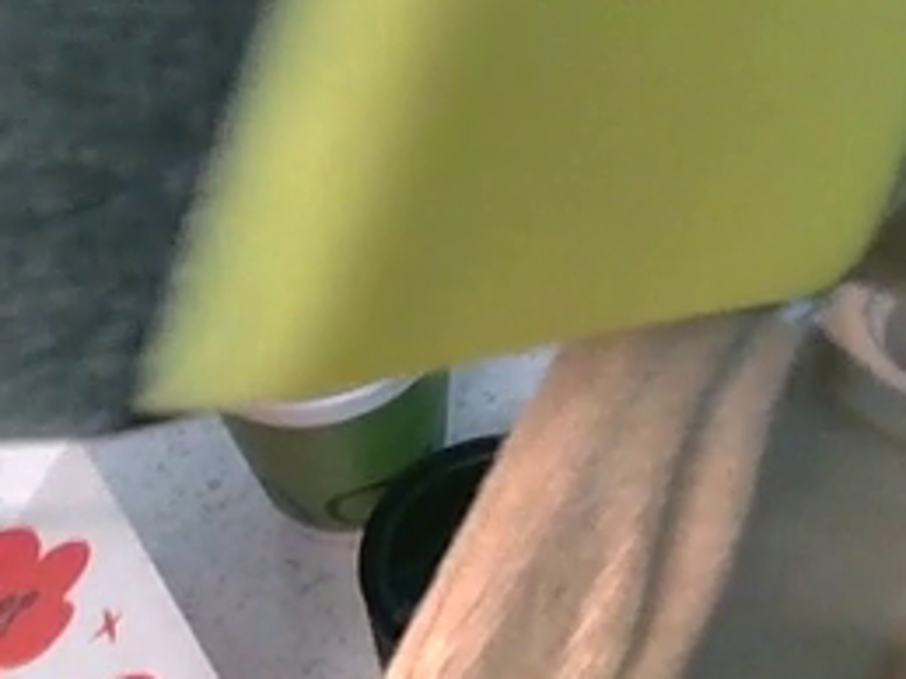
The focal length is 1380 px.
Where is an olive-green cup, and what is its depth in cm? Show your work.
Location: (341, 446)
Endpoints: (256, 475), (442, 442)
Size in pixels = sqrt((442 - 256)^2 + (475 - 442)^2) = 189 px
Real size ≈ 5.9 cm
Depth = focal length * real size / size in pixels = 1380 * 5.9 / 189 = 43.1 cm
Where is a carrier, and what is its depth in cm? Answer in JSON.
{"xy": [526, 589], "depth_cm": 6.9}
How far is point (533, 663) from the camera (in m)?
0.071
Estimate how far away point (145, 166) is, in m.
0.039
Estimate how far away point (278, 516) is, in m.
0.480
